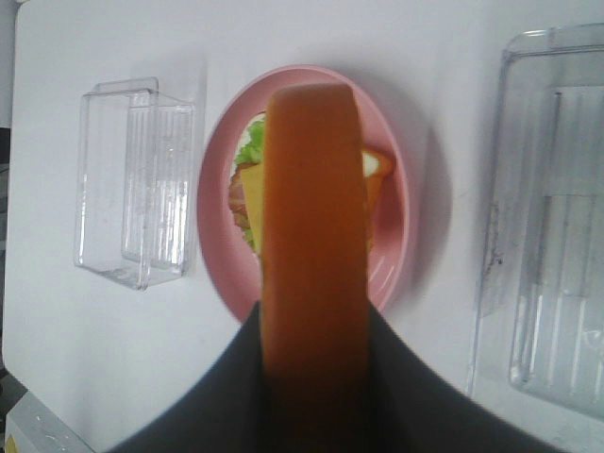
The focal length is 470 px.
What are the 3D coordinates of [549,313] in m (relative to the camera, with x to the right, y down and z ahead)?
(0.135, 0.057, 0.261)

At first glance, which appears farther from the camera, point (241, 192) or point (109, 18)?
point (109, 18)

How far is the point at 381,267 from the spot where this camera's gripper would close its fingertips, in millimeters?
205

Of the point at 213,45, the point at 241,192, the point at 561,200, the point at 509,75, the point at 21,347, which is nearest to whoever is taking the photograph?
the point at 509,75

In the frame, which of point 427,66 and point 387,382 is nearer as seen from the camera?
point 387,382

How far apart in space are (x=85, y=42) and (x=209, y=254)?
364mm

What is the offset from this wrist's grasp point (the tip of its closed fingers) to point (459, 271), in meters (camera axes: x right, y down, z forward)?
(0.096, 0.007, 0.172)

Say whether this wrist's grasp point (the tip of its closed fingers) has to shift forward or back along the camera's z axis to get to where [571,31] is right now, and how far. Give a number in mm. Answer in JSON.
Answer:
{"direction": "forward", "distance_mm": 97}

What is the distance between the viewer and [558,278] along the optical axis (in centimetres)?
25.8

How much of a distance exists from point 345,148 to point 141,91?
15.01 inches

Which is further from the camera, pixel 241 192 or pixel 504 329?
pixel 241 192

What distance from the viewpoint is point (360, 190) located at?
0.289ft

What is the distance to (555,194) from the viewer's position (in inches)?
10.20

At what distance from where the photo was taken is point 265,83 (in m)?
0.359

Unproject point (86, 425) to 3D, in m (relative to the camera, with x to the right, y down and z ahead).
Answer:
(-0.266, 0.265, 0.586)

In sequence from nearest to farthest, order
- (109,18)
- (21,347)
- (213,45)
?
(213,45) → (109,18) → (21,347)

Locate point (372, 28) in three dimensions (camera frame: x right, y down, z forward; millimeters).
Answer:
(49, -126, 333)

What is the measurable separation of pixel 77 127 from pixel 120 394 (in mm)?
330

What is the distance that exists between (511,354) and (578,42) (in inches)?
6.63

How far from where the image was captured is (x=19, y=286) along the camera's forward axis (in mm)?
720

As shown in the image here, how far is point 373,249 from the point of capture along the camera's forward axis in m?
0.323

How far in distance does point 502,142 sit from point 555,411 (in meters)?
0.151

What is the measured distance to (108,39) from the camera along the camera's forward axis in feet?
1.821

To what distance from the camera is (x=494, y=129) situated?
11.03 inches

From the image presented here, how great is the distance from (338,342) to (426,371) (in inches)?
0.62

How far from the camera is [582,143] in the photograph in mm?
252

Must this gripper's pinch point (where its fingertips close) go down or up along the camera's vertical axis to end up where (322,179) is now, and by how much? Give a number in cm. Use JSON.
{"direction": "up", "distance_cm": 3.7}
